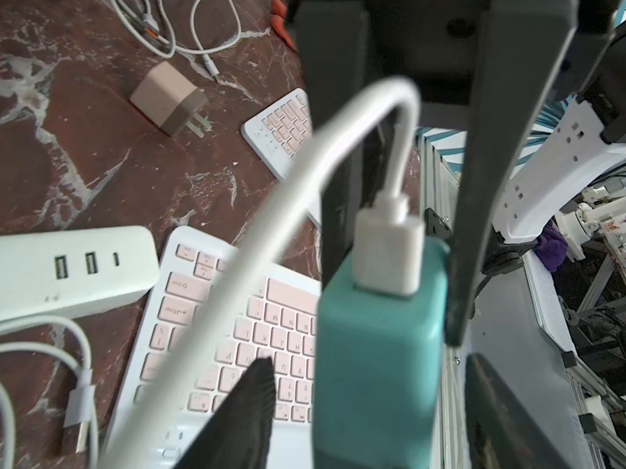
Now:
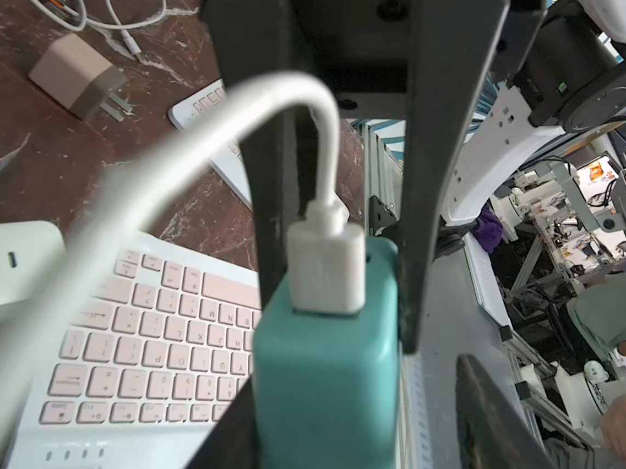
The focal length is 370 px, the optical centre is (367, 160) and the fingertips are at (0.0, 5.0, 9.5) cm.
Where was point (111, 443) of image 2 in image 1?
[189, 429]
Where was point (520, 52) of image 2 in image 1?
[584, 73]
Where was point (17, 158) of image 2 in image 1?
[120, 171]
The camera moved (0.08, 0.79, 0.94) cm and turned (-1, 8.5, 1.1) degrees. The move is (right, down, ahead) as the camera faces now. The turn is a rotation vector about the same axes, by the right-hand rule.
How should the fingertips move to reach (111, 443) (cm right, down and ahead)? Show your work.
Same point in image 1: (189, 429)
Lens distortion: small
Corrected for the turn = (189, 429) rotated by (1, -8.5, -1.1) degrees = (124, 446)
Parallax in x = 124 − 111 = 13 px
Pixels from centre = 124 − 367 = -243 px
Depth = (focal length × move right − pixels from centre × move ahead) / parallax = (370 × 0.08 − (-243) × 0.94) / 13 = (29.6 − (-228.42)) / 13 = 258.02 / 13 = 19.8 cm
Right of the camera ≈ -13.7 cm
Down from the camera ≈ 14.2 cm
From the fingertips = (right, down, depth) − fingertips = (-13.7, 14.2, 19.8) − (0.0, 5.0, 9.5) = (-13.7, 9.2, 10.3) cm
Would closing now pinch that exact spot? no
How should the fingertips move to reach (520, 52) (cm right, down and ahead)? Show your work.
Same point in image 1: (584, 73)
Lens distortion: small, but non-square pixels can throw off triangulation
Depth ≈ 11.6 cm
Right of the camera ≈ 4.8 cm
Down from the camera ≈ -3.2 cm
From the fingertips = (right, down, depth) − fingertips = (4.8, -3.2, 11.6) − (0.0, 5.0, 9.5) = (4.8, -8.2, 2.1) cm
Would closing now pinch that exact spot? no
